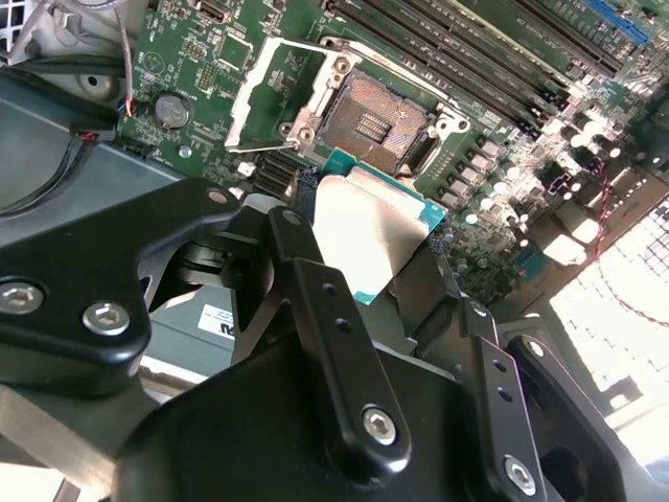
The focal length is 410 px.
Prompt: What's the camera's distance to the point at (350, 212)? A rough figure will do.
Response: Roughly 14 cm.

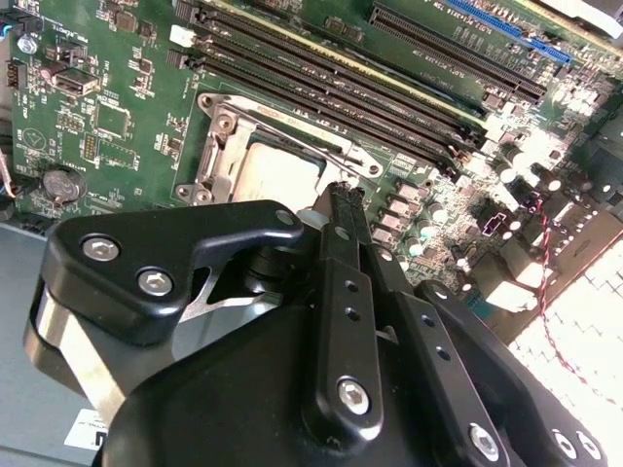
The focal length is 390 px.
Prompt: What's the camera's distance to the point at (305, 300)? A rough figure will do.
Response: Roughly 10 cm.

